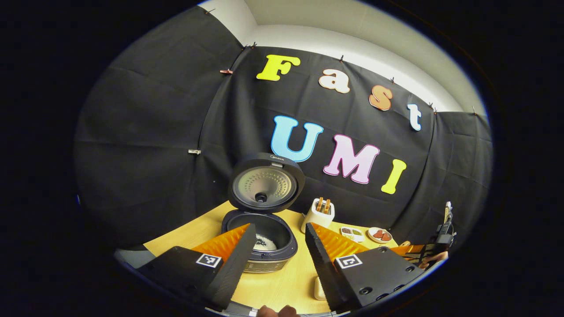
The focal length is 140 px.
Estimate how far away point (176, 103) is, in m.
0.574
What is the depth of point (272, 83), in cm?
90.4
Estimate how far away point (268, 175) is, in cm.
41.0
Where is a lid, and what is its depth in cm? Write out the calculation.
Pixel: (267, 179)
Opposite edges: (230, 179), (303, 187)
Apparent size = √((303 − 230)² + (187 − 179)²) = 73 px
True size ≈ 22.1 cm
Depth = focal length × true size / apparent size = 140 × 22.1 / 73 = 42.4 cm
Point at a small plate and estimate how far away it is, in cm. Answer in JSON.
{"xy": [372, 230], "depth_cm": 72.0}
